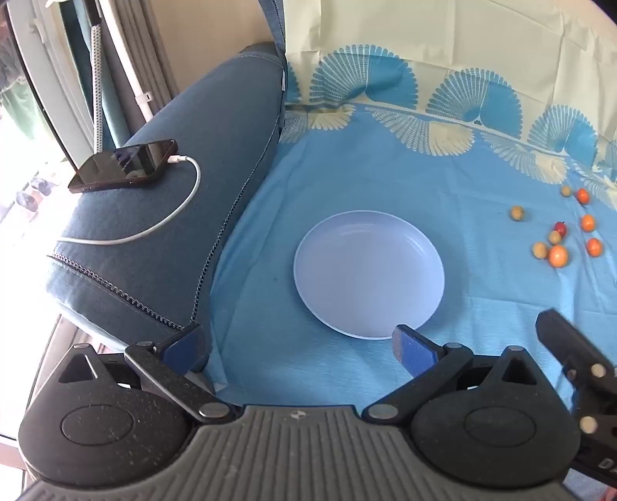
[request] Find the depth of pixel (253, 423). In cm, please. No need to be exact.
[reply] approx. 5 cm
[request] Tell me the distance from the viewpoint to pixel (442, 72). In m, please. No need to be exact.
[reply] approx. 0.49 m
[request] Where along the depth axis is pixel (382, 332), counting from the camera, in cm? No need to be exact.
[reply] approx. 31 cm
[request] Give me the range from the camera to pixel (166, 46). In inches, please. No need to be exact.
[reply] approx. 27 in
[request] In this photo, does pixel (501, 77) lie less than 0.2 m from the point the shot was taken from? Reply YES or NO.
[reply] NO
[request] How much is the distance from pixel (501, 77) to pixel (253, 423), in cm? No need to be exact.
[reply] approx. 78 cm
